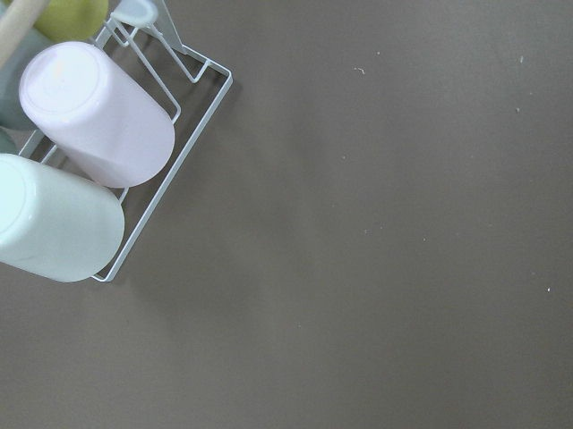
Judging by eye, the surface at (47,387) is 36 cm from the camera.
The estimated depth of the surface at (243,206) from the camera is 39 cm.
A string stretched from the surface at (304,365) to the surface at (332,227) would measure 13 cm.
Relative to the camera, the surface at (470,58) sits at a depth of 42 cm.
The surface at (332,227) has a depth from the camera of 39 cm.
The depth of the surface at (429,54) is 42 cm.
The range from the camera to the surface at (442,285) is 38 cm.
A straight line from the surface at (442,285) to the surface at (470,58) would be 23 cm long.
